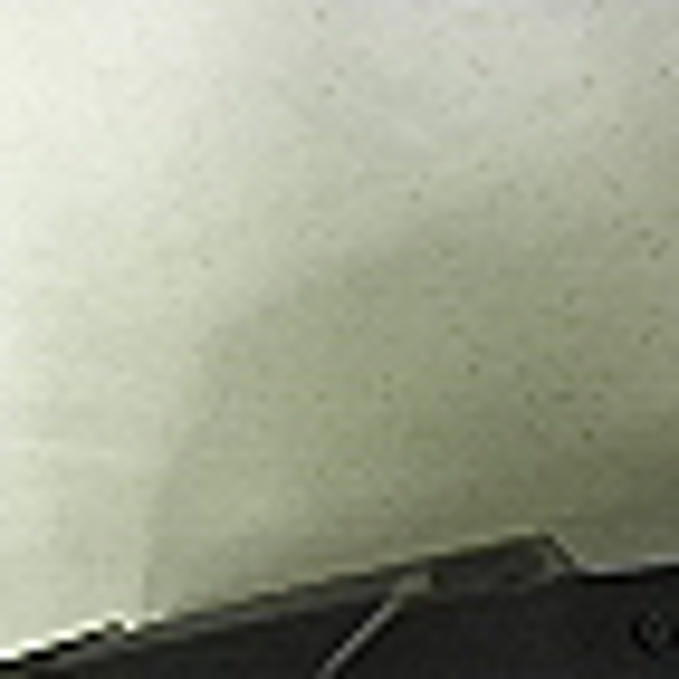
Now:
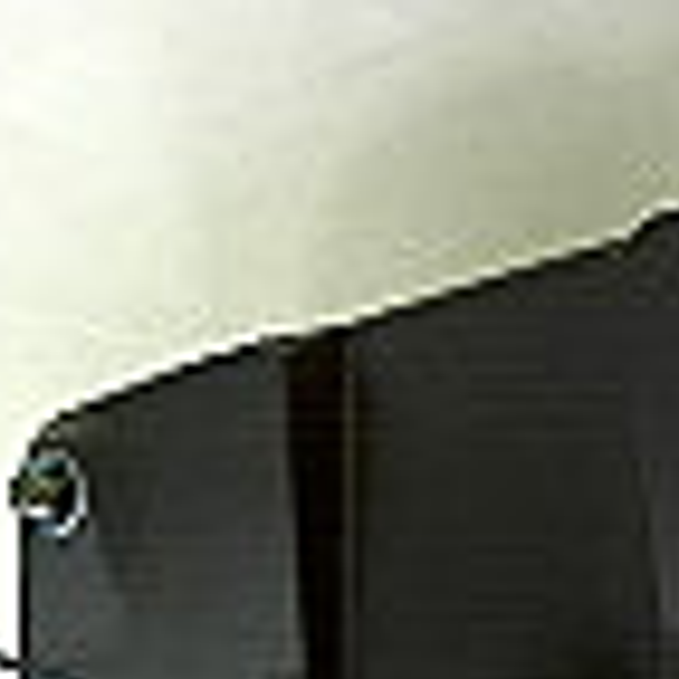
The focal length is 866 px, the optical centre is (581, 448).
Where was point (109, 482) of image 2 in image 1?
out of view
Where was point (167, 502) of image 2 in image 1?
out of view
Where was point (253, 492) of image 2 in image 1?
out of view
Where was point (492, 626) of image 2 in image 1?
out of view
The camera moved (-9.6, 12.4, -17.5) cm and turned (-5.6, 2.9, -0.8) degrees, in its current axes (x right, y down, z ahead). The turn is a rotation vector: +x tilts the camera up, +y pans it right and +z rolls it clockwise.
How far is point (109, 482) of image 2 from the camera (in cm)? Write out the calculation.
Same point in image 1: out of view, so can't triangulate
Depth by eye ≈ 50.4 cm
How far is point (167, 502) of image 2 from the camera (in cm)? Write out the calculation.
Same point in image 1: out of view, so can't triangulate
Depth by eye ≈ 48.5 cm
